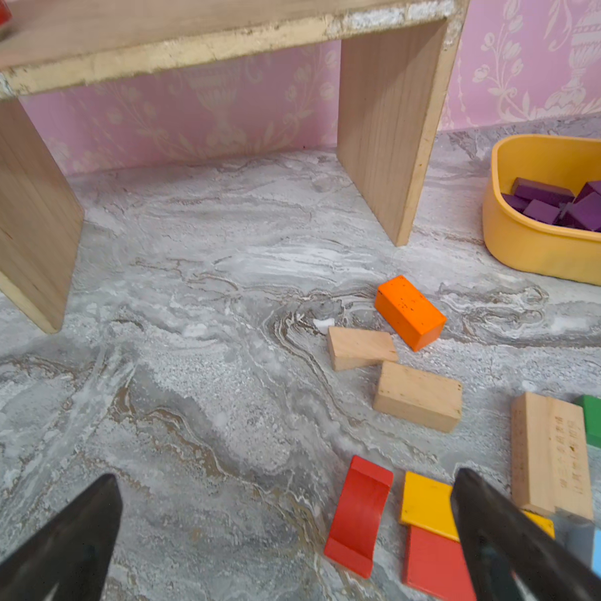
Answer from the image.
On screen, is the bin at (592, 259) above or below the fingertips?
above
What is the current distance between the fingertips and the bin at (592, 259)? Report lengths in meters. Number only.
0.359
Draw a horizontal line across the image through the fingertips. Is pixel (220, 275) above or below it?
above
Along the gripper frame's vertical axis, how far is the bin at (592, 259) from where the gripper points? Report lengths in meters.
0.024 down
